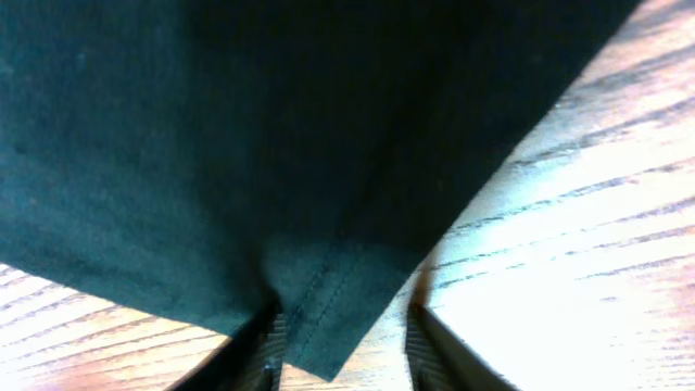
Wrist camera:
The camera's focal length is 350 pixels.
Which is nearest the camera out of the surface at 123,106 and the surface at 596,312?
surface at 123,106

What's the length of the vector from the surface at 333,229 to the surface at 647,243, in mm?
67

What's the camera's distance to the surface at 647,243, in mm?
74

I'm wondering how far the surface at 596,312 is from the surface at 122,207. Answer in mm.
119

Report the depth value at the surface at 172,108. Answer in mm.
65

Depth estimate for the surface at 122,207, please. Answer in mm.
82

Is the surface at 333,229 less than 200 mm from the camera? (Y/N)
Y

